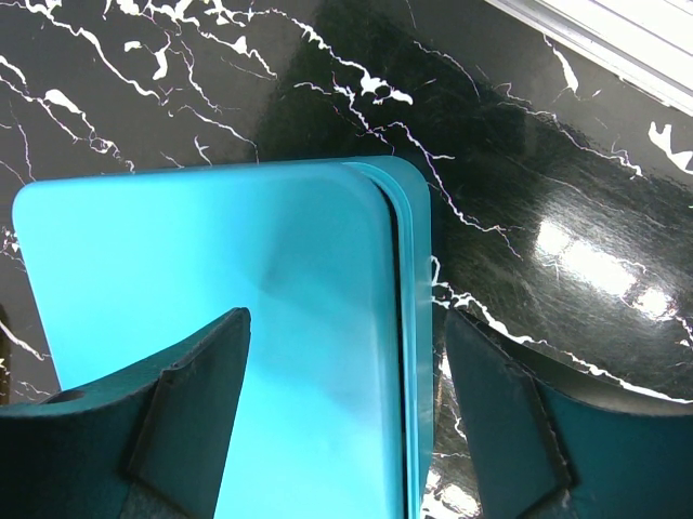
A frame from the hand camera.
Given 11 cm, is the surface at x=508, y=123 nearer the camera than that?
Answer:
No.
